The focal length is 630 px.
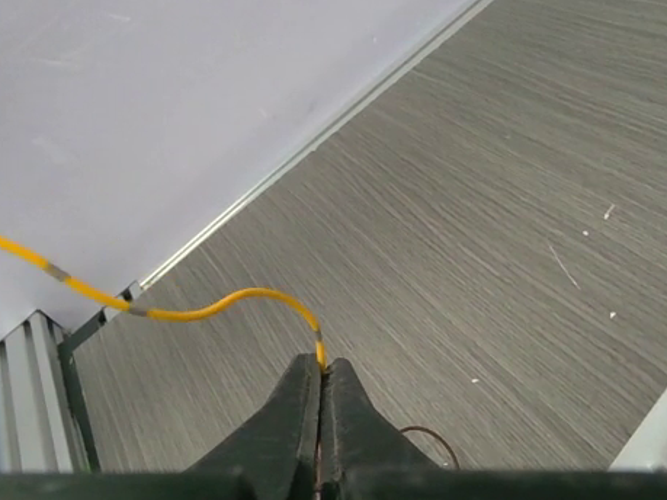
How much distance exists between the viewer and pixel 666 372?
0.888 ft

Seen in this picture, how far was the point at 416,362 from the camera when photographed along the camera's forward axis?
0.339 m

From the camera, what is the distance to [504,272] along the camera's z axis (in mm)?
349

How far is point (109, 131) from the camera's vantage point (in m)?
0.537

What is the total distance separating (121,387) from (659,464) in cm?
35.9

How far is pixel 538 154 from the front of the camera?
395 mm

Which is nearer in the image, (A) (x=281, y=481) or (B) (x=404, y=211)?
(A) (x=281, y=481)

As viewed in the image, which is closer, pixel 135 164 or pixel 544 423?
pixel 544 423

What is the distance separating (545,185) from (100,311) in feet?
1.284

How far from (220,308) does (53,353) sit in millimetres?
186

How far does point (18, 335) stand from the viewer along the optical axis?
22.20 inches

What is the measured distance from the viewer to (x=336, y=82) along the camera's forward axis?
614mm

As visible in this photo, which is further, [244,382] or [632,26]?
[632,26]

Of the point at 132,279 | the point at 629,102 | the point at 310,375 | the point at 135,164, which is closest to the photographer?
the point at 310,375

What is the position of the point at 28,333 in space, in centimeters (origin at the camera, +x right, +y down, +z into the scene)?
(-27.8, 7.6, 56.6)

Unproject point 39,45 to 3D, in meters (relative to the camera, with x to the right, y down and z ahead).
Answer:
(-0.223, -0.155, 0.487)

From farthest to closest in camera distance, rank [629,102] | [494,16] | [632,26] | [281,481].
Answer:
[494,16]
[632,26]
[629,102]
[281,481]

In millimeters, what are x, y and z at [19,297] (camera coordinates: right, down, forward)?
(-284, 43, 563)

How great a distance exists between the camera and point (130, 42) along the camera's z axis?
0.514 metres

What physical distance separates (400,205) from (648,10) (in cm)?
21.2

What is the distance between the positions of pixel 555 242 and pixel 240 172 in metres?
0.344

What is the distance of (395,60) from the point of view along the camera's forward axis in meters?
0.615

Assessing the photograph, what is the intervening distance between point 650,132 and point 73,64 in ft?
1.367
